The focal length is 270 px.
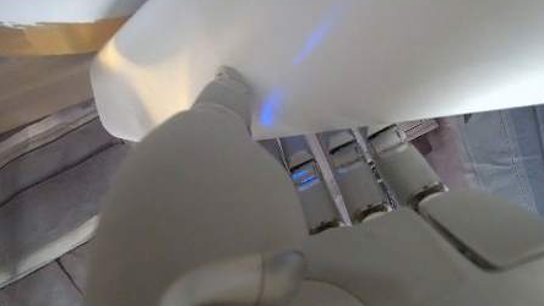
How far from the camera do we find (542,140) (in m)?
0.548

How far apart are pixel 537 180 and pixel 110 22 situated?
2.626ft

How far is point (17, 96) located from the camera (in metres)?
0.315

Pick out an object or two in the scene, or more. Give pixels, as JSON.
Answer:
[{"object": "paper", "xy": [415, 12]}]

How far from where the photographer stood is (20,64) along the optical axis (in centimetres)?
23.3

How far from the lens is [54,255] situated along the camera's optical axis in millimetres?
510

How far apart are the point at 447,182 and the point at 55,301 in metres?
0.785

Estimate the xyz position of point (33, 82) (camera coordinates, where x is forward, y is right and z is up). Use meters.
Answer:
(0.291, -0.239, 0.065)

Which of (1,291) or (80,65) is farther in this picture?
(1,291)

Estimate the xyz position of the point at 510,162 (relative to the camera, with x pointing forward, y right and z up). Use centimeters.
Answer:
(55.4, 51.4, -1.9)

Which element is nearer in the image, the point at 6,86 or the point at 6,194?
the point at 6,86

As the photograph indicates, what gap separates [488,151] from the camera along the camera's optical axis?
0.545 m

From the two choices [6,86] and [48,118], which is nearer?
[6,86]

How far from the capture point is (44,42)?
0.183 metres

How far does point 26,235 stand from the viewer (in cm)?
50.9

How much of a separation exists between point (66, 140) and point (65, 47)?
365mm

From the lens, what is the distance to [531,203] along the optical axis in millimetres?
571

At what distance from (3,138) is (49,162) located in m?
0.075
